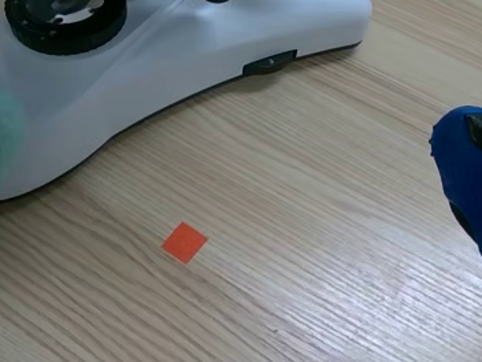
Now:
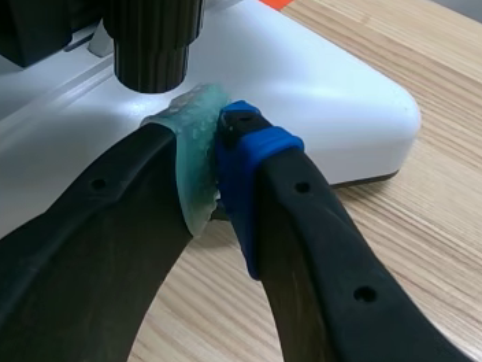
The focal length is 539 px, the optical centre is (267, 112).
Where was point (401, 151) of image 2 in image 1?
[361, 29]
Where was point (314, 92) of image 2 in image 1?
out of view
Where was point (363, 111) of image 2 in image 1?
[334, 5]
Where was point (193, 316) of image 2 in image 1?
[243, 126]
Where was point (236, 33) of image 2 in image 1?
out of view
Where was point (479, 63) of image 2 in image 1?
out of view
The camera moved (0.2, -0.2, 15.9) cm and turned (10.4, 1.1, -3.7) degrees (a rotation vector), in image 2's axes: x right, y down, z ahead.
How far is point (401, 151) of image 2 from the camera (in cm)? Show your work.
Match in image 1: (361, 29)
Lens distortion: small
Corrected for the turn = (361, 29) rotated by (-10.4, -1.1, 3.7) degrees = (351, 133)
Parallax in x = 351 − 401 = -50 px
Pixels from centre = 351 − 267 = 84 px
Depth = (focal length × move right − pixels from centre × move ahead) ÷ parallax = (539 × 0.2 − 84 × 15.9) ÷ (-50) = (107.8 − 1335.6) ÷ (-50) = -1227.8 ÷ (-50) = 24.6 cm
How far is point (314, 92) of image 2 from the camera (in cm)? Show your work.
Match in image 1: out of view, so can't triangulate
Depth by eye ≈ 22.0 cm
